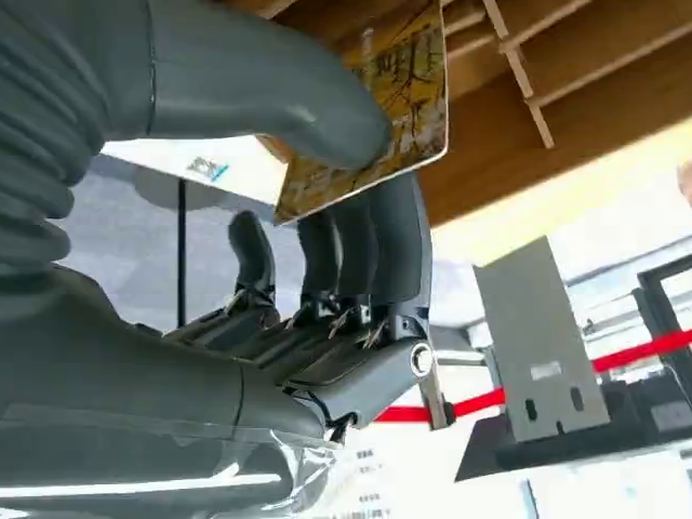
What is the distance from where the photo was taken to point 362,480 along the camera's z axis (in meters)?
3.240

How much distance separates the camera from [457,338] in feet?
11.998

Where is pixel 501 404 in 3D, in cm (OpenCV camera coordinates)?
(43.1, 40.3, 125.8)

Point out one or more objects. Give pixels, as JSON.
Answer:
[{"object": "card", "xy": [385, 98]}]

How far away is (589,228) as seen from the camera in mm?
2375

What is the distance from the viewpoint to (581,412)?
92.3 centimetres

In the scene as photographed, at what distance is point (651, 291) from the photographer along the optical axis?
2.937 metres

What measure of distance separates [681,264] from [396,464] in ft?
7.533

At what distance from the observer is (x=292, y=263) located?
2.198 meters

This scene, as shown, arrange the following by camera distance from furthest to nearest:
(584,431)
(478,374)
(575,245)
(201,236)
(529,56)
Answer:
(478,374)
(575,245)
(201,236)
(584,431)
(529,56)

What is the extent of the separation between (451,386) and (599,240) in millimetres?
1503

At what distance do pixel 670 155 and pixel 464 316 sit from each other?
3063 millimetres

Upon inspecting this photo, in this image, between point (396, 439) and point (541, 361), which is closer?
point (541, 361)

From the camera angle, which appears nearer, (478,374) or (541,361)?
(541,361)

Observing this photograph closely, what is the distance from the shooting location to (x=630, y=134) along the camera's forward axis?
17.5 cm

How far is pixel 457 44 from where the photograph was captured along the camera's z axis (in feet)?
0.550

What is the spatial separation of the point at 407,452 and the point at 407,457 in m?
0.034

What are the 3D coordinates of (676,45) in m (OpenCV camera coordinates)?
(0.131, -0.085, 0.174)
